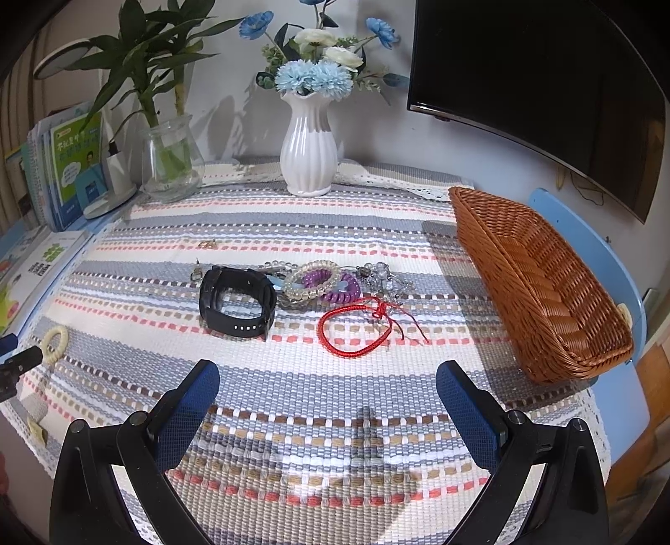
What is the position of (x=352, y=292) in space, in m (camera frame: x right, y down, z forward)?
(0.021, 0.005, 0.236)

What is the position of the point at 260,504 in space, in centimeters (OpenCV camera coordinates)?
(-4.2, 13.3, 11.3)

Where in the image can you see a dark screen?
[535, 84]

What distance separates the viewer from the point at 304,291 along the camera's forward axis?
212mm

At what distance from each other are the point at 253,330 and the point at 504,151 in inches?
24.15

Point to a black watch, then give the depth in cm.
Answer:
(236, 305), 23.3 cm

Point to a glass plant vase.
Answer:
(171, 161)

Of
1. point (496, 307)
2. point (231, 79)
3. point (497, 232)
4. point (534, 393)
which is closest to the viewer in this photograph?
point (534, 393)

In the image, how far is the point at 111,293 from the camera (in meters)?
0.231

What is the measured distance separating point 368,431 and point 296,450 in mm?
50

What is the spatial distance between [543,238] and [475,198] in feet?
0.436

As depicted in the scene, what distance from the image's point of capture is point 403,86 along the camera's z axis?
0.352 metres

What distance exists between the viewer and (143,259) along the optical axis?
0.281 metres

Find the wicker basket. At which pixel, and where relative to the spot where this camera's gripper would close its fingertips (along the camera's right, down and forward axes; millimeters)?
(540,289), offset (267, -34, 120)

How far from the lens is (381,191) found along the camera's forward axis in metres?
0.440

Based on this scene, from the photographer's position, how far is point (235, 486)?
0.393 ft

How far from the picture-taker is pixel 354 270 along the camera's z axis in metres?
0.277

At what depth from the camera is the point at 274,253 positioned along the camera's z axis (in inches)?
11.52

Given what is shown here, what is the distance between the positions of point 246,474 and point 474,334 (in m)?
0.223

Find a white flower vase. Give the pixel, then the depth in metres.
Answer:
(308,159), 0.356 metres

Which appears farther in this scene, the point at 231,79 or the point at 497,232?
the point at 231,79

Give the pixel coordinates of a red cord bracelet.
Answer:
(356,329)

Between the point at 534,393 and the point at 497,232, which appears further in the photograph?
the point at 497,232
